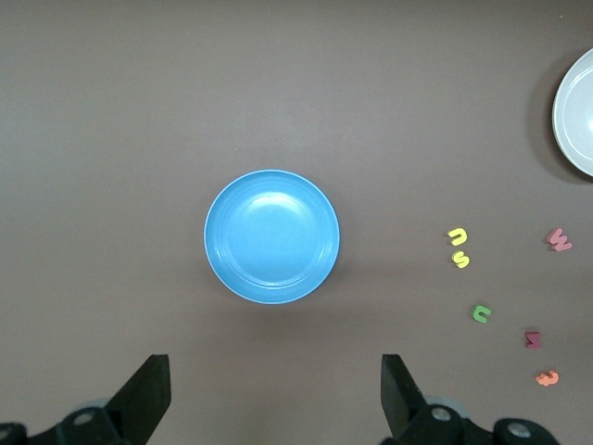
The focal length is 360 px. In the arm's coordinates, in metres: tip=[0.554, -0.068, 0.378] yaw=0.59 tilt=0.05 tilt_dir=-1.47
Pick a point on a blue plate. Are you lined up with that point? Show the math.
Blue plate: pixel (272, 229)
Spot straight below the gripper: (298, 235)
Error right in the picture ≈ -0.039 m
Error up in the picture ≈ 0.009 m
Picture right, in the arm's axes = (cos(yaw), sin(yaw)) = (cos(0.59), sin(0.59)) = (0.831, 0.556)
Picture up, in the arm's axes = (-sin(yaw), cos(yaw)) = (-0.556, 0.831)
Move = error right × picture right + error up × picture up = -0.039 × (0.831, 0.556) + 0.009 × (-0.556, 0.831) = (-0.037, -0.014) m
Goal = tip + move = (0.554, -0.068) + (-0.037, -0.014) = (0.517, -0.082) m
Distance to move = √((-0.037)² + (-0.014)²) = 0.040 m
Lined up (within 0.02 m)? 0.040 ≥ 0.02, so no
